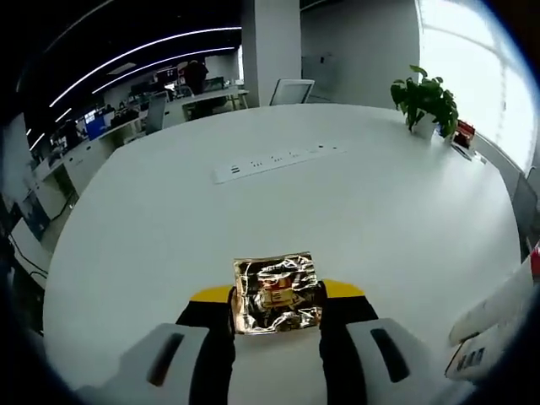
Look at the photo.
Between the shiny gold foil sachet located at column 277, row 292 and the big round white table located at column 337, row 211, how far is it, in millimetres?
153 millimetres
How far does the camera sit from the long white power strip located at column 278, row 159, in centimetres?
33.9 centimetres
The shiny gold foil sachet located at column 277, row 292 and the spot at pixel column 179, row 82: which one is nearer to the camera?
the shiny gold foil sachet located at column 277, row 292
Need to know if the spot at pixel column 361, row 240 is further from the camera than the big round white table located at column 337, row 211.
no
